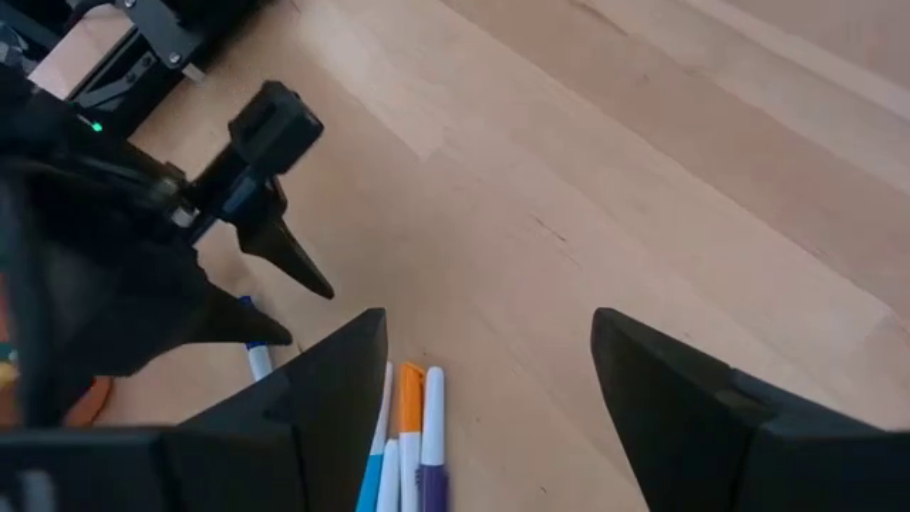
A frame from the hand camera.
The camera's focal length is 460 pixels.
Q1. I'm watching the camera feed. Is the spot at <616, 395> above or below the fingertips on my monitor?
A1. below

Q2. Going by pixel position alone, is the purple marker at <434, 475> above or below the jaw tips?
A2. below

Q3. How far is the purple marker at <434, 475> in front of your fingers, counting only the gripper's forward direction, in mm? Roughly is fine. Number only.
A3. 88

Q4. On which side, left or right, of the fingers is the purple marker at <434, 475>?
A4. left

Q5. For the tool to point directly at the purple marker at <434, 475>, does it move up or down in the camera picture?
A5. down

